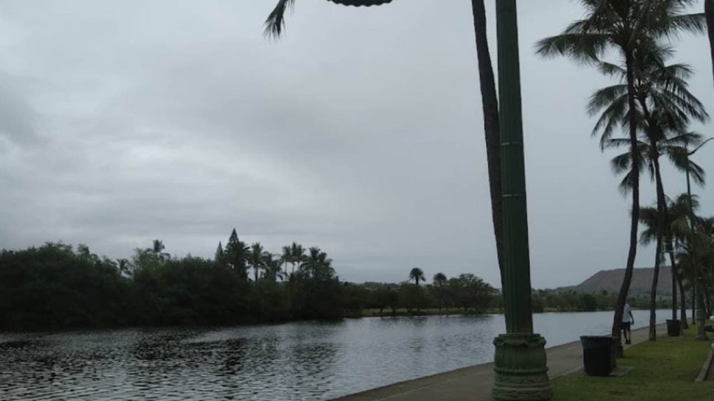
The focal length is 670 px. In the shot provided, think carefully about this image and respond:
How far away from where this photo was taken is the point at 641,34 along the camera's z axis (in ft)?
62.1

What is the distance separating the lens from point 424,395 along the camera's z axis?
1324 cm

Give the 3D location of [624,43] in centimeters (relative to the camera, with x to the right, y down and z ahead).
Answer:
(766, -451, 1925)

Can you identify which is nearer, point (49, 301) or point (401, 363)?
point (401, 363)

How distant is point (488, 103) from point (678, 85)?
12.5 m

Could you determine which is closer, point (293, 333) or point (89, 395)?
point (89, 395)

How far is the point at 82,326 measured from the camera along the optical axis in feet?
246

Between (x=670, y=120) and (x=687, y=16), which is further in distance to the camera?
(x=670, y=120)

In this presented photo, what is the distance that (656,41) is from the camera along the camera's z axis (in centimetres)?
2108

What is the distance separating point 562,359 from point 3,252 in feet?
224

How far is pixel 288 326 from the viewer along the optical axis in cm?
7562

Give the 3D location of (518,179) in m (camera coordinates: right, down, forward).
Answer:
(1.26, -0.17, 5.23)

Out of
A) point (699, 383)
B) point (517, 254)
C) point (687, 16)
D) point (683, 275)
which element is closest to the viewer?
point (517, 254)

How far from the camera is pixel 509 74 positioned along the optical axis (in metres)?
5.33

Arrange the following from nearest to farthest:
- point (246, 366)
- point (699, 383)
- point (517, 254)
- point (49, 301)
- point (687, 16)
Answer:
point (517, 254), point (699, 383), point (687, 16), point (246, 366), point (49, 301)

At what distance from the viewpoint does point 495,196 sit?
36.4 feet

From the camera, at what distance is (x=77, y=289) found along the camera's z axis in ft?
246

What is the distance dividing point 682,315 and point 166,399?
116 feet

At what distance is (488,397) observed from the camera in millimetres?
12625

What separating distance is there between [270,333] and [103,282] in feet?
93.2

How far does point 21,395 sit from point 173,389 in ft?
14.3

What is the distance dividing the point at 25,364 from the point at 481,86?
27.2 meters

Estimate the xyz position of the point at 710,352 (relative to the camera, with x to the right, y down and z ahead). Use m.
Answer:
(10.33, 4.46, 19.66)
